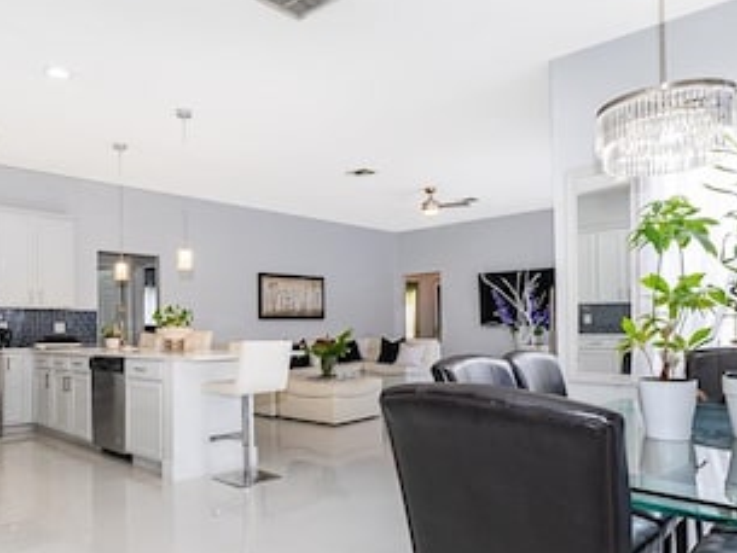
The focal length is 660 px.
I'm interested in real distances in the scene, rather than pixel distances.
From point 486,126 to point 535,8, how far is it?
2055 mm

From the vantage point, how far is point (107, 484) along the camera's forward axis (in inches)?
169

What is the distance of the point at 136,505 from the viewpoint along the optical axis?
3785mm

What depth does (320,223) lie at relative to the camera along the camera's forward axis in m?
10.2

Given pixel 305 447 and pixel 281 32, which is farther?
pixel 305 447

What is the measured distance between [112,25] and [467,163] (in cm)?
412

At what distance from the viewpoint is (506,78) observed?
4.67 meters

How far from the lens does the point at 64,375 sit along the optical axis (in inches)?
223

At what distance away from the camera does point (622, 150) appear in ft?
9.47

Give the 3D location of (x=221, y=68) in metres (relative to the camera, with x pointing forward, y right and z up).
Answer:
(4.28, -0.96, 1.29)

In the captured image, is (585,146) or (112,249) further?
(112,249)

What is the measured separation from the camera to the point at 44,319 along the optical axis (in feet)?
21.6

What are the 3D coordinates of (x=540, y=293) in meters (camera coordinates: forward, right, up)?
(9.75, 2.38, -0.30)

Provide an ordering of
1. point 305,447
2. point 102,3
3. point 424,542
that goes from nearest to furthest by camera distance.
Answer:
point 424,542 < point 102,3 < point 305,447

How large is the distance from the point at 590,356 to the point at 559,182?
1.08 m

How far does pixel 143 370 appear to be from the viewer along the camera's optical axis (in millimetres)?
4746

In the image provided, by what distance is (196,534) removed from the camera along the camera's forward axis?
10.8 ft

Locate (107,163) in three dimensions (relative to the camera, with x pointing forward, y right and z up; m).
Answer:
(6.51, -2.64, 1.11)

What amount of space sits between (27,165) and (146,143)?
1.66 meters

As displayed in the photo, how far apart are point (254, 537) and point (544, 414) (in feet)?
8.68

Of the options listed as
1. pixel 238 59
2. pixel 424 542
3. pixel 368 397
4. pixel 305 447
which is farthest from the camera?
pixel 368 397

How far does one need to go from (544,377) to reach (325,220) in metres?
7.58

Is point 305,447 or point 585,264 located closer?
point 585,264
